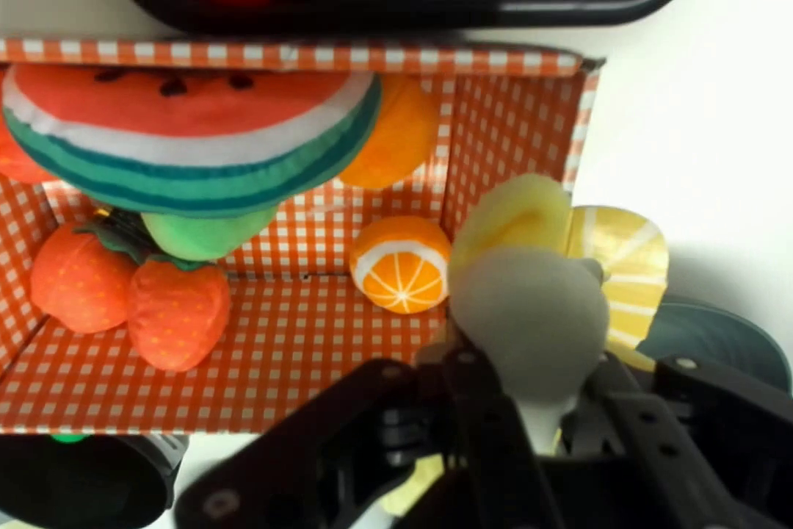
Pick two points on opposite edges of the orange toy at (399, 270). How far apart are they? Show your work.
Actual span ≈ 5.2 cm
Opposite edges: (399, 216), (399, 314)
Span in the image = 314 - 216 = 98 px
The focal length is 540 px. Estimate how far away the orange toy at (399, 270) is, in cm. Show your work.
Distance from the camera = focal length × actual span / span in the image = 540 × 5.2 / 98 = 28.7 cm
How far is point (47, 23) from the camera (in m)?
0.251
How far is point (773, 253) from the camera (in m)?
0.343
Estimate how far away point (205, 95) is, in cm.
17.6
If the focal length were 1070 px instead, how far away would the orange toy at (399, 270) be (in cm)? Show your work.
Distance from the camera = focal length × actual span / span in the image = 1070 × 5.2 / 98 = 56.8 cm
